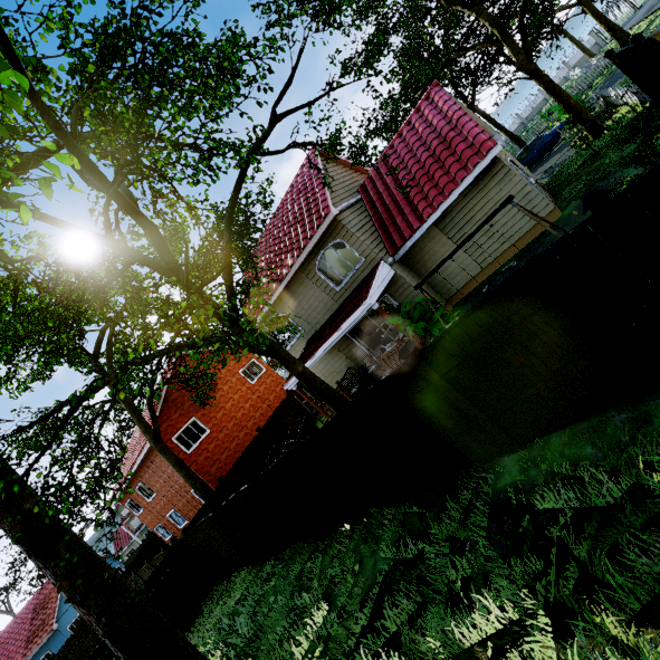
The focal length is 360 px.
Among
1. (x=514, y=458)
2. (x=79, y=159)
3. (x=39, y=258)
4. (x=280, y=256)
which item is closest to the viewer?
(x=514, y=458)

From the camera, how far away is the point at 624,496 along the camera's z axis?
4011mm

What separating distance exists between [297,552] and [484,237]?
40.5 feet

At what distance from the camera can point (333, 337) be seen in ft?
43.0

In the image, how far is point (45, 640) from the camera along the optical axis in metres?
27.8

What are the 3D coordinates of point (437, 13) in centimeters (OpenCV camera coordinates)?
(497, -1478, 1657)

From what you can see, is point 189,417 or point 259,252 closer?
point 259,252

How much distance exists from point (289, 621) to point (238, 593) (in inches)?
186

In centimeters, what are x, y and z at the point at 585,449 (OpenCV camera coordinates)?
(341, 159, 492)

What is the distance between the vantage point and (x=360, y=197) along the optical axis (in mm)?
16870

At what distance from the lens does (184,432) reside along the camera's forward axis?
72.8 feet

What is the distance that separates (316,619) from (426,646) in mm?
3435

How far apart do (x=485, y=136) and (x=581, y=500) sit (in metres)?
11.5

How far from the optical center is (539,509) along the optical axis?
489 cm

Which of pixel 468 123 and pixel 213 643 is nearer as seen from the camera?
pixel 213 643

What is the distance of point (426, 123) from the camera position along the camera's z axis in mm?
14270

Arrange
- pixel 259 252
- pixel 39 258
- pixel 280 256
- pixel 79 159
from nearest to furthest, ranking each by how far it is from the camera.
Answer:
pixel 79 159
pixel 39 258
pixel 280 256
pixel 259 252

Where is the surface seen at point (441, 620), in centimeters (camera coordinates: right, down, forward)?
(149, 391, 494)

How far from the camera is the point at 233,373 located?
87.4 feet

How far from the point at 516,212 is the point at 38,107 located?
13.5 meters

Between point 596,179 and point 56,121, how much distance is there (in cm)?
1492

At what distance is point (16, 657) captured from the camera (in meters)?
28.3

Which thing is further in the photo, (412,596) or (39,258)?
(39,258)
